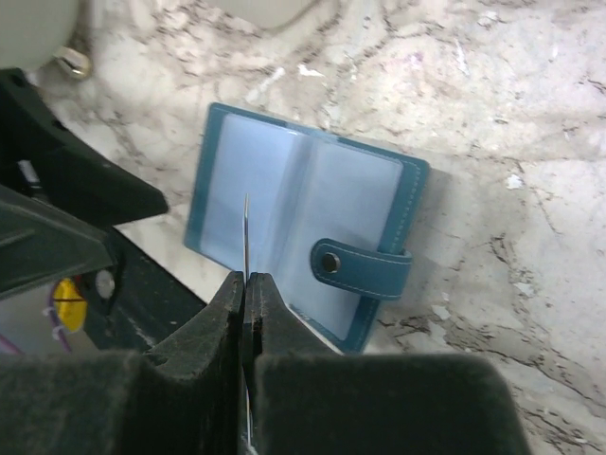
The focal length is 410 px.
- Depth estimate for the point at (61, 270), please. Reply in plain English.
- Roughly 172 millimetres from the viewpoint.
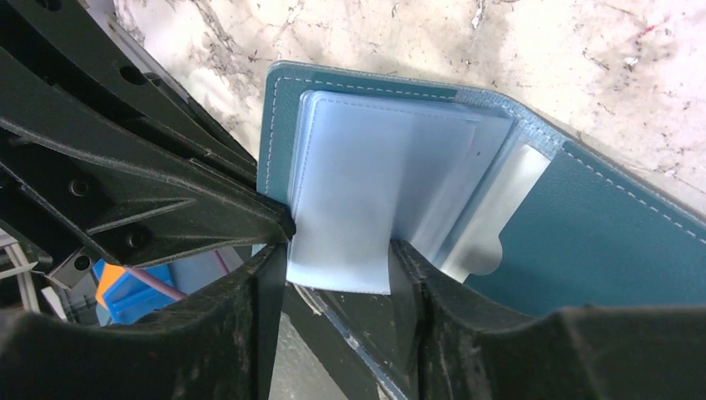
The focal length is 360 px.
- Depth estimate for the point at (141, 142), please. Reply in plain English.
- Roughly 120 millimetres from the viewpoint.
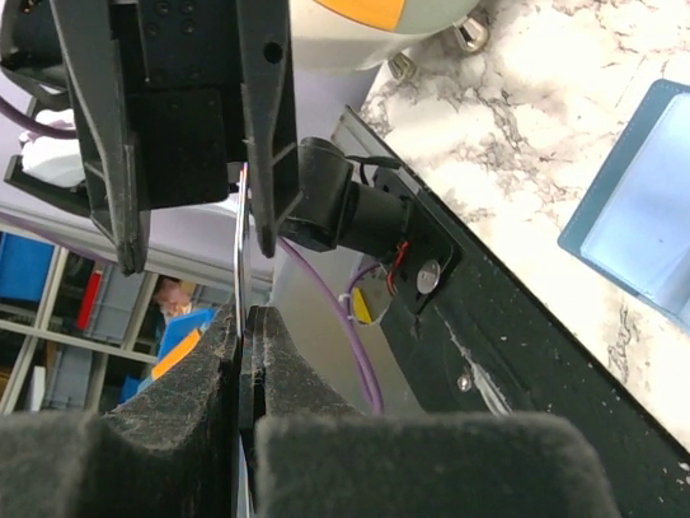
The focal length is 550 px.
- Depth estimate for the point at (20, 480), please. Reply in plain English.
- Roughly 29 millimetres from the viewpoint.
